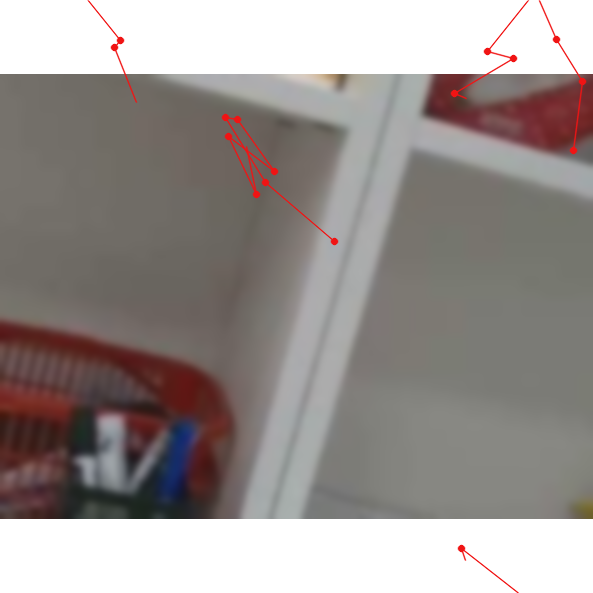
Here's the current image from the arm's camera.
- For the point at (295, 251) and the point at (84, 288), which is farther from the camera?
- the point at (84, 288)
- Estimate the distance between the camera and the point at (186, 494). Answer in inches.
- 21.1 inches
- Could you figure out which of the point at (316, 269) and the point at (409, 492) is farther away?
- the point at (409, 492)
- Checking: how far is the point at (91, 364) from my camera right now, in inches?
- 29.7 inches
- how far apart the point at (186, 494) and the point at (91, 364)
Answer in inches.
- 9.9 inches
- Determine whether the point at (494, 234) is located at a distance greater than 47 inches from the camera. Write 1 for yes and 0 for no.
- 0
